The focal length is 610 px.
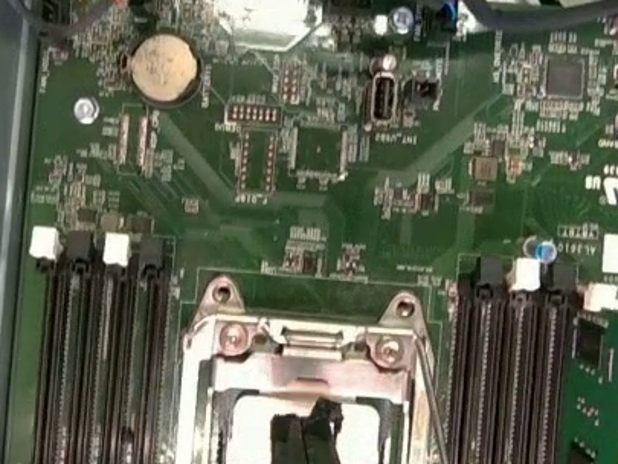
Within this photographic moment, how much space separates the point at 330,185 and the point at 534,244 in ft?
0.215

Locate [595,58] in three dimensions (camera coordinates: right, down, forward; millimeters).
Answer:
(89, -54, 190)

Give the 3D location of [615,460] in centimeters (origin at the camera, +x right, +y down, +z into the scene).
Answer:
(7.8, 5.8, 16.4)

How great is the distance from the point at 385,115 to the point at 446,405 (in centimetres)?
8.9

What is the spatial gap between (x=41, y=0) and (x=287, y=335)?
12.6 centimetres

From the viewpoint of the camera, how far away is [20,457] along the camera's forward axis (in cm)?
18.2

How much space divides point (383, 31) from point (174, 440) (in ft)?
0.462

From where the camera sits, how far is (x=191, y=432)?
0.607 feet

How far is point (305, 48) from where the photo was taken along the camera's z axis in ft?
0.605

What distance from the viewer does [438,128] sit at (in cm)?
18.8

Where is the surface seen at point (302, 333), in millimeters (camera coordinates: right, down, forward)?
(-2, 30, 182)

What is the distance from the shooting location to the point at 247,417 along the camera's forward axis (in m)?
0.180

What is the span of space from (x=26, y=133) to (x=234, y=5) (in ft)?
0.248

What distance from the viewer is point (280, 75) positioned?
184 millimetres

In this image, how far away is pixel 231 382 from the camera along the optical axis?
7.09 inches

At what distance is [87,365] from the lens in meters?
0.181

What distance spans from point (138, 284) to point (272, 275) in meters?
0.041

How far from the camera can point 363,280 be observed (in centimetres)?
18.9
